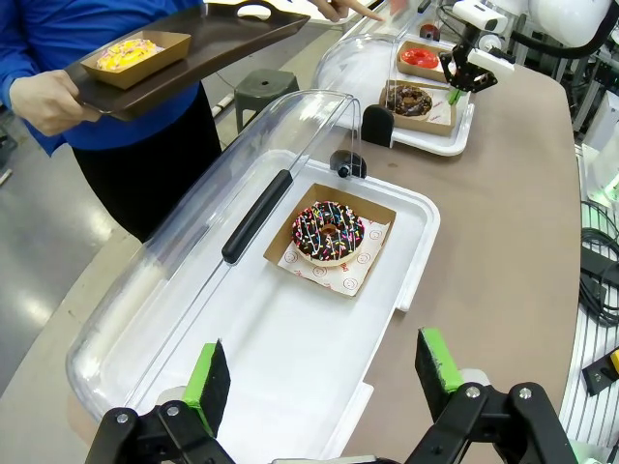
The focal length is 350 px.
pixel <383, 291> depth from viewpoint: 433 millimetres
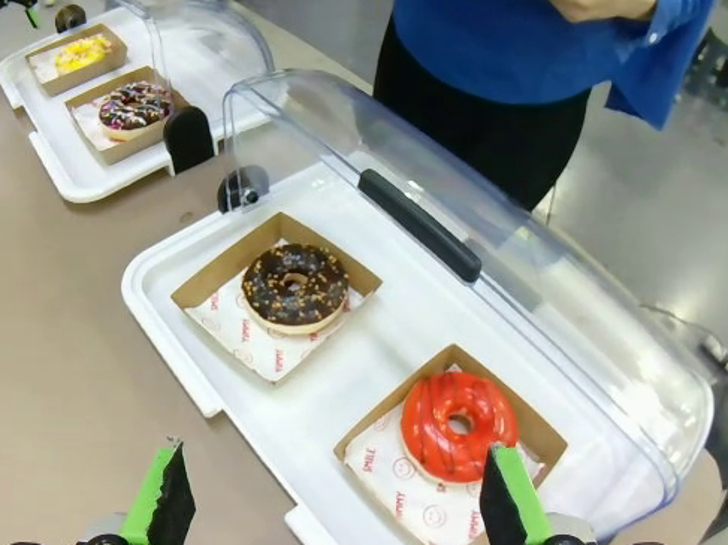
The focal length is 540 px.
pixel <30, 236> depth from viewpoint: 519 millimetres
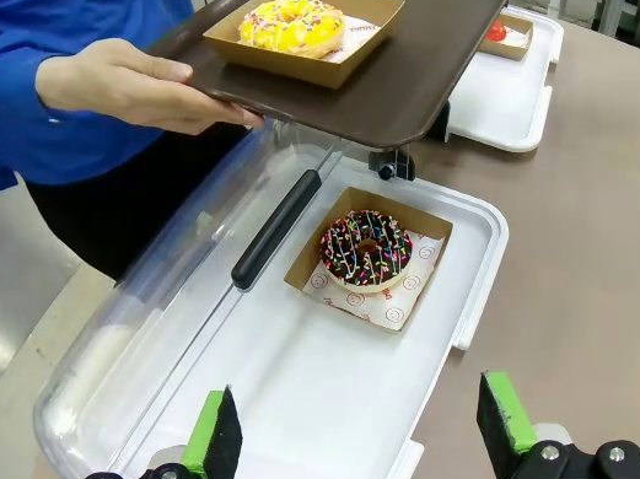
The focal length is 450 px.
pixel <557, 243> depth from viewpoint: 474 millimetres
